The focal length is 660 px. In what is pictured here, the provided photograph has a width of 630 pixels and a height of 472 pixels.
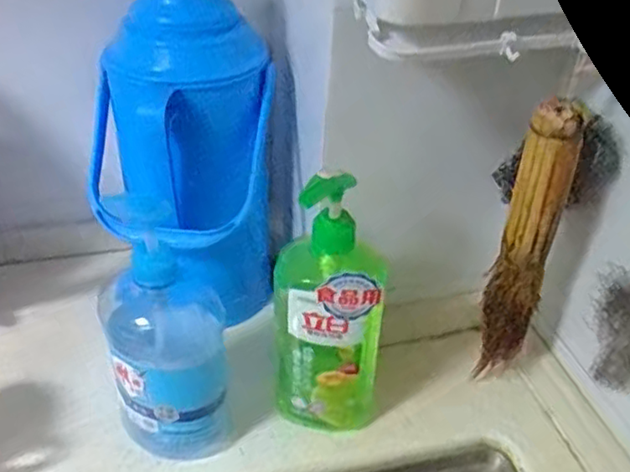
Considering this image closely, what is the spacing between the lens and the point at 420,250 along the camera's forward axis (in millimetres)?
732

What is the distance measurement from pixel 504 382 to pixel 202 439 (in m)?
0.30

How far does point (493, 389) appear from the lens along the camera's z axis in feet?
2.19

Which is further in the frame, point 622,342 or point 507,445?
point 507,445

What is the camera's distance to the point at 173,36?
23.18 inches

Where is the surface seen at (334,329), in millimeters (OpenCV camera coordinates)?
(17, 78, 553)

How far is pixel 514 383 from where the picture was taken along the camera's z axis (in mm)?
666

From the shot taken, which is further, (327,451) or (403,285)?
(403,285)

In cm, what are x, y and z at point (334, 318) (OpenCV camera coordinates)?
(1.6, 6.9, 54.8)

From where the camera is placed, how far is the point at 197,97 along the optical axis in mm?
609

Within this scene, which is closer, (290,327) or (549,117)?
(549,117)

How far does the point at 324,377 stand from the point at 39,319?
1.188 ft

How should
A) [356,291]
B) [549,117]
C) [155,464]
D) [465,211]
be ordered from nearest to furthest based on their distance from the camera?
[549,117] → [356,291] → [155,464] → [465,211]

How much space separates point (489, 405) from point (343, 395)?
0.16 meters

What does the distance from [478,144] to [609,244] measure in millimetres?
168

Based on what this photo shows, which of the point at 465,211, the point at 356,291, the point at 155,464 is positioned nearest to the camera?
the point at 356,291

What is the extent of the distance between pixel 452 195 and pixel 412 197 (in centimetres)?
4.5

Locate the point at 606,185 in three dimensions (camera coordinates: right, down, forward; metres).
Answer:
(0.249, -0.043, 0.564)

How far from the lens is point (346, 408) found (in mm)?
607

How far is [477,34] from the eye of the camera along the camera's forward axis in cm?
46.0

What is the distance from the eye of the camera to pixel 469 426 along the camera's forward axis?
64.9 cm

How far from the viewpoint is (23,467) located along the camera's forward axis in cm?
59.2

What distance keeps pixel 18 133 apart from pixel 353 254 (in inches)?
18.34
